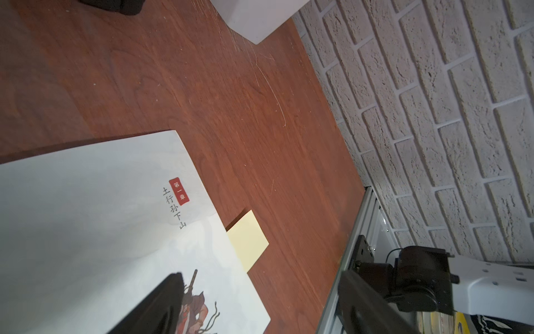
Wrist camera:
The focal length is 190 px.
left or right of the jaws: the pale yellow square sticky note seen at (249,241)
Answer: left
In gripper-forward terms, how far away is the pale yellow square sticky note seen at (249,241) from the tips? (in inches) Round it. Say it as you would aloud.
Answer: four inches
